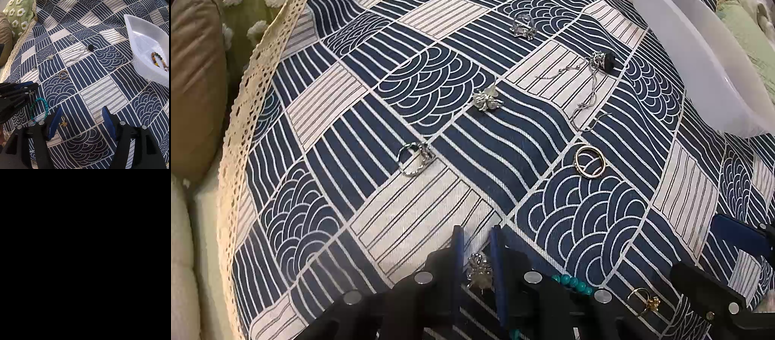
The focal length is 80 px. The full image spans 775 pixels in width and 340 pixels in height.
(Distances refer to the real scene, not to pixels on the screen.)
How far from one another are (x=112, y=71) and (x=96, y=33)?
0.17m

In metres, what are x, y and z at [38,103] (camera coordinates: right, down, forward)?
(-0.108, 0.044, 0.161)

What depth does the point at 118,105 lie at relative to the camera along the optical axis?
13.9 cm

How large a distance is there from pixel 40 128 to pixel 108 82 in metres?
0.14

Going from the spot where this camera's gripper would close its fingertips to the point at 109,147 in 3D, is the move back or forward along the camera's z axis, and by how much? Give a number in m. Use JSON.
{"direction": "back", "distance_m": 0.019}

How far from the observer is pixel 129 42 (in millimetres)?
204

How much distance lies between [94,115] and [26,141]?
0.12 meters

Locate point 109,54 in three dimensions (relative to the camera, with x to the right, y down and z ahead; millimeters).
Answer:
(64, -75, 189)

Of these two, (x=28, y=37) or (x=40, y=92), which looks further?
(x=28, y=37)

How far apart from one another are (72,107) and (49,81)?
0.08m

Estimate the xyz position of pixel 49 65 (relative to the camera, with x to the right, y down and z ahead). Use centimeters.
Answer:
(-9.6, -5.1, 19.9)

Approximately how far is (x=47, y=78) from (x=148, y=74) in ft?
0.77

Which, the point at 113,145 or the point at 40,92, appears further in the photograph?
the point at 40,92

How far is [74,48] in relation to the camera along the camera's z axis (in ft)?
0.70

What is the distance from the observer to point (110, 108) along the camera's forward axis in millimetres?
139

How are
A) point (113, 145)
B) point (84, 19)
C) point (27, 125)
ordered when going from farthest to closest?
1. point (84, 19)
2. point (27, 125)
3. point (113, 145)

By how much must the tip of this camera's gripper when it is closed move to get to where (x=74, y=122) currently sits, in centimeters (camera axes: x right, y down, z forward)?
(-1.4, 3.1, 0.8)

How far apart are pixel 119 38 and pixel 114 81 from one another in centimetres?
16.5

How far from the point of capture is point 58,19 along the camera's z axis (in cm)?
27.7

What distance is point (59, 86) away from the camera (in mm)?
170

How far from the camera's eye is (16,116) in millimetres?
152

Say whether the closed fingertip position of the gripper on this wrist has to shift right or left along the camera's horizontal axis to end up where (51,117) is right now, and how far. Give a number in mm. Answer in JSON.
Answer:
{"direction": "left", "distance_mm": 36}

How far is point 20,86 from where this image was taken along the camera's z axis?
139mm

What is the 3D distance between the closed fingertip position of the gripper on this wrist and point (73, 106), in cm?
2.7

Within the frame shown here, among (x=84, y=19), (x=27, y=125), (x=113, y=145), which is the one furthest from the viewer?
(x=84, y=19)

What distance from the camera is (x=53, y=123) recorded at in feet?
0.25

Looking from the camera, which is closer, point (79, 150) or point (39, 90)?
point (79, 150)
